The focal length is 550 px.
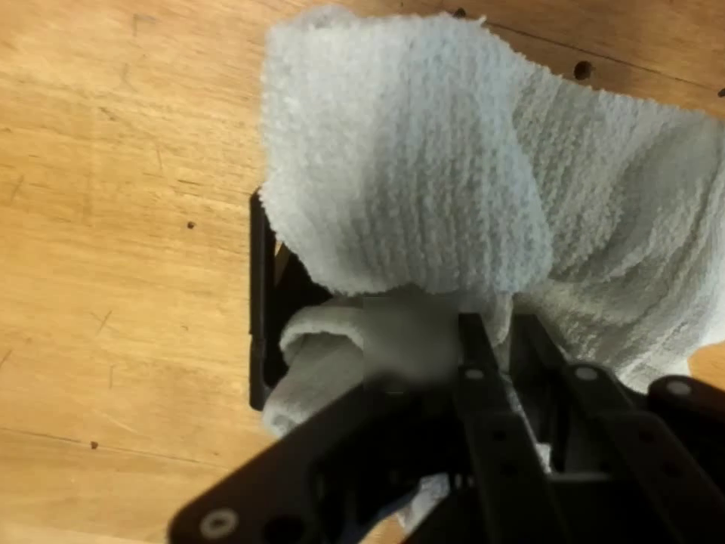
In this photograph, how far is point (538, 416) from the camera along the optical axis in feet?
0.46

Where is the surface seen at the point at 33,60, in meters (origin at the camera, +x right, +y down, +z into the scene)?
(-0.161, -0.104, 0.285)

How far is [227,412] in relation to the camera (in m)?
0.36

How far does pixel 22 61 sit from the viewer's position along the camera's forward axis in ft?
0.94

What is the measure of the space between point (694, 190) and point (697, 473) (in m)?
0.10

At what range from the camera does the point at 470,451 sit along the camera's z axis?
0.303ft

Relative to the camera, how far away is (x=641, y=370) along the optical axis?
6.76 inches

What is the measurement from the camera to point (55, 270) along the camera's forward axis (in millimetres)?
328

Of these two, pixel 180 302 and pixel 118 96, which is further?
pixel 180 302

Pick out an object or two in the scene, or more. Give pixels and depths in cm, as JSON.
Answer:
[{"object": "towel", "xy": [405, 152], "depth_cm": 14.5}]

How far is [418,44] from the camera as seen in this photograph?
0.455ft

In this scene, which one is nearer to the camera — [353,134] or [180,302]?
[353,134]

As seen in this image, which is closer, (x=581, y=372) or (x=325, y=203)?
(x=581, y=372)

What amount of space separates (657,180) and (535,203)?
0.04 metres

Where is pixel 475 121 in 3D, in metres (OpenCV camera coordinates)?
(0.030, -0.039, 0.143)

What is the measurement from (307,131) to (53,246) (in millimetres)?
236

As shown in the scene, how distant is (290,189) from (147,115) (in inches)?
6.86

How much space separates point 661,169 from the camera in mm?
158
